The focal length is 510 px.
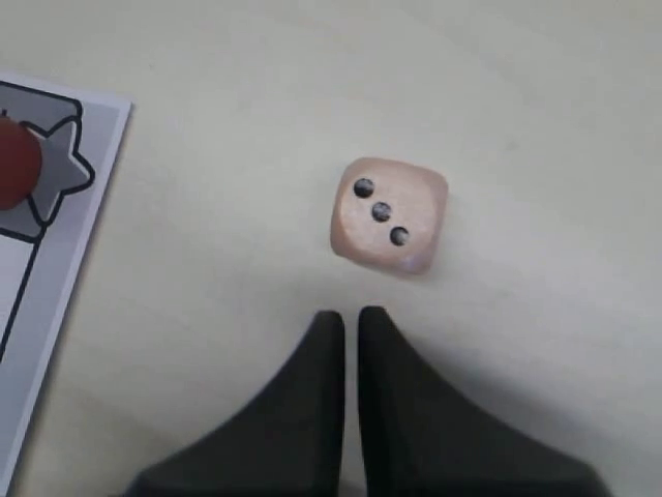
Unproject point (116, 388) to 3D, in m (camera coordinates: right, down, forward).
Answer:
(-0.070, 0.053, 0.169)

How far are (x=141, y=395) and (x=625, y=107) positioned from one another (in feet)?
0.591

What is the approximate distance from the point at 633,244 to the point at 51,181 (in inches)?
7.55

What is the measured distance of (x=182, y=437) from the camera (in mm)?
165

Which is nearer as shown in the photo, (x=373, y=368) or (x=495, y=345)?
(x=373, y=368)

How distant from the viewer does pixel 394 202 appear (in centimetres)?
14.0

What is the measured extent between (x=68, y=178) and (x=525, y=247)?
6.07 inches

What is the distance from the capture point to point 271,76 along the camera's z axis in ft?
0.576

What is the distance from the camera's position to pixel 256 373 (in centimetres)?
16.5

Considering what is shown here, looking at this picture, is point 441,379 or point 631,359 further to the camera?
point 631,359

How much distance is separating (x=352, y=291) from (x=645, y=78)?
11.4 cm

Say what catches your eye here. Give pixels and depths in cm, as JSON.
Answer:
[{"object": "die", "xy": [388, 216], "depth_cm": 14.0}]

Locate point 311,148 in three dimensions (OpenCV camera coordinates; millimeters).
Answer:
(-6, -26, 171)

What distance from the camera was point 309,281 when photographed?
0.546 ft

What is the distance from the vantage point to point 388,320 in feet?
0.353

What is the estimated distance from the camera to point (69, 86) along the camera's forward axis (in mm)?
183

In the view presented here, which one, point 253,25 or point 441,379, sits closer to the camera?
point 441,379

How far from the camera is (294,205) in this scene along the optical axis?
0.557 ft
